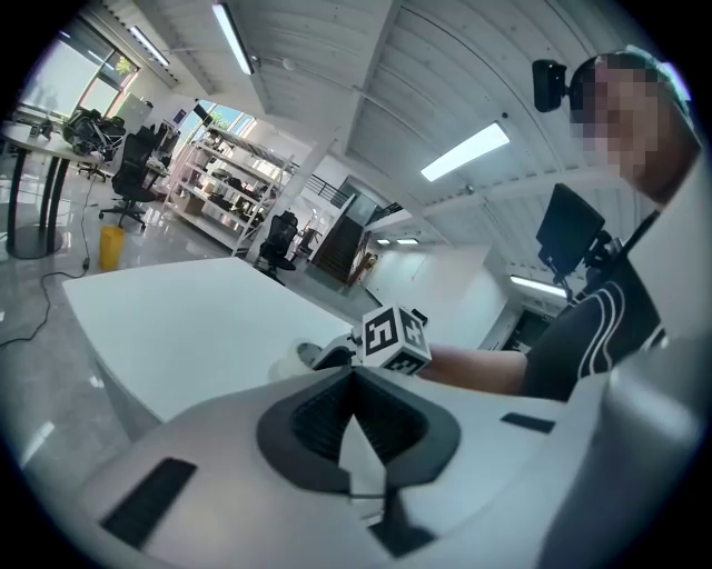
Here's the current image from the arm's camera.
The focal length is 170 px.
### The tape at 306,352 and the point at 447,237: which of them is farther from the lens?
The point at 447,237.

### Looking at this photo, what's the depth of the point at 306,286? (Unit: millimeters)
Approx. 3249 millimeters.

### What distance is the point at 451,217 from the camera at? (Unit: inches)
Approx. 111.6 inches.

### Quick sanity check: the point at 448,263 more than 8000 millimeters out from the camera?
Nope.

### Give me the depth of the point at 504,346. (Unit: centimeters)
Approx. 337.5 centimeters.

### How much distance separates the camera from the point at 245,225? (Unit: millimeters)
Approx. 2266 millimeters.

